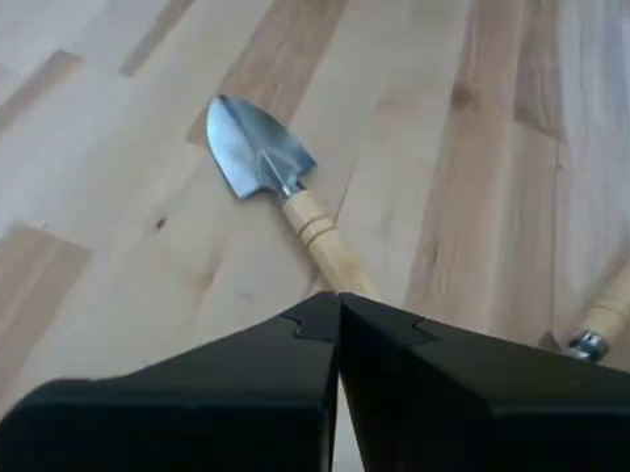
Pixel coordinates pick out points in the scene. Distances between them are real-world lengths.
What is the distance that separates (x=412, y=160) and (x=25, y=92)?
0.697ft

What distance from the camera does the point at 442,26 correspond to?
12.69 inches

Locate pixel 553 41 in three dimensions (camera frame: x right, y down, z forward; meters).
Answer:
(0.189, -0.155, 0.346)

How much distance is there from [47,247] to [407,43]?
10.25 inches

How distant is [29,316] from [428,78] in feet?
0.88

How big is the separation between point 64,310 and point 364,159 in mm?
167

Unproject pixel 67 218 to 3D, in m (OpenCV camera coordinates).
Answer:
(-0.112, -0.008, 0.187)

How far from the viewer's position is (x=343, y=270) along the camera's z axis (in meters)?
0.20

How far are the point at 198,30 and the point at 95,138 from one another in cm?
10.3

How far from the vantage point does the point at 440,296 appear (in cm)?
21.2

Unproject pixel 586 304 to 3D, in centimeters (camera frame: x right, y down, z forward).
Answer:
(14.4, 3.7, 23.0)

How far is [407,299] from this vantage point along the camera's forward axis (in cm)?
20.7

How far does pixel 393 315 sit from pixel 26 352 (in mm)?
151

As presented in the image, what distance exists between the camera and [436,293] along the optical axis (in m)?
0.21

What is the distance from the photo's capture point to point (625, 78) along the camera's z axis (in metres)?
0.34

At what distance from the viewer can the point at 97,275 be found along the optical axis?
0.584ft

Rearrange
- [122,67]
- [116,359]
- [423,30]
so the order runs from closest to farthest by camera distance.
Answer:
[116,359] < [122,67] < [423,30]

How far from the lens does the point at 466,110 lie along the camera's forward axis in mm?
283

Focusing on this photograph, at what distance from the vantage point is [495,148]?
0.27 meters

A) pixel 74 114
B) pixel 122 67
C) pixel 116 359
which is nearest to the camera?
pixel 116 359

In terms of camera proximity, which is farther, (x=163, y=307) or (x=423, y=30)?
(x=423, y=30)

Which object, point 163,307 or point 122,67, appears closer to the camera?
point 163,307
